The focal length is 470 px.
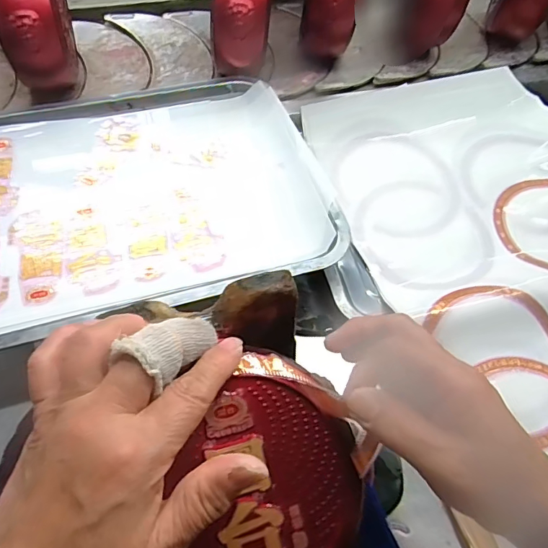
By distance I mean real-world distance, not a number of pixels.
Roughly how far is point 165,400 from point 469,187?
43.8 centimetres

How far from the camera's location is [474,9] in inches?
27.18

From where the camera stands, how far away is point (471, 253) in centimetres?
48.1

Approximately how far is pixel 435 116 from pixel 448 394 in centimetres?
41.0

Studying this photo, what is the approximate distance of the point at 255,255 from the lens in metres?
0.395

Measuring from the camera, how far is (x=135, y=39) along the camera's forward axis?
1.845ft

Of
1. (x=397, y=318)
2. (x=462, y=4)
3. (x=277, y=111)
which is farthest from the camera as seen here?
(x=462, y=4)

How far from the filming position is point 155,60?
0.551 metres

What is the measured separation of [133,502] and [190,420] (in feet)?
0.129

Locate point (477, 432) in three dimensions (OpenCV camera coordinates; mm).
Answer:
(95, 74, 226)

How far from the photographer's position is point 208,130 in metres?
0.464

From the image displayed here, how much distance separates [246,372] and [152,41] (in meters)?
0.483

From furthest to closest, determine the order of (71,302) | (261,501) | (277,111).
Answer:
(277,111) → (71,302) → (261,501)

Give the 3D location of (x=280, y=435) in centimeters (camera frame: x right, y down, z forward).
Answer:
(0.3, 8.6, 25.3)

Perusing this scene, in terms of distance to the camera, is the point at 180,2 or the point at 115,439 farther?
the point at 180,2

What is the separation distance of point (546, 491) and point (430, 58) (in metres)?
0.547

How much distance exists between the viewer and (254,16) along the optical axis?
44.8 cm

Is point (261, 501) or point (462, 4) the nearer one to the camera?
point (261, 501)

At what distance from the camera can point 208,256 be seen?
0.393 metres

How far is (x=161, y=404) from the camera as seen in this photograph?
21.1 centimetres

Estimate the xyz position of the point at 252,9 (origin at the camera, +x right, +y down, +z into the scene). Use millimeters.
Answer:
(-22, -258, 444)

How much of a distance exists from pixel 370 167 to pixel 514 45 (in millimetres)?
307
